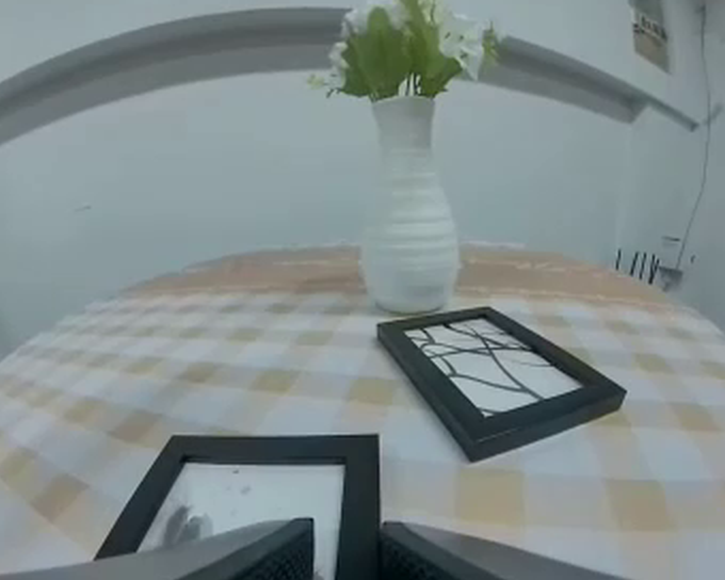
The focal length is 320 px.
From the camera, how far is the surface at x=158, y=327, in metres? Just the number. 0.353
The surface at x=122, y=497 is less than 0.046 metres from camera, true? No
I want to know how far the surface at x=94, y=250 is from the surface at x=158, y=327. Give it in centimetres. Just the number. 97.2
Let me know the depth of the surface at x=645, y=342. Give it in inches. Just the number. 9.2
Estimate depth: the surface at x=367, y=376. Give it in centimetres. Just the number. 21.3
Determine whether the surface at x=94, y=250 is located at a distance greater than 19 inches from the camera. Yes
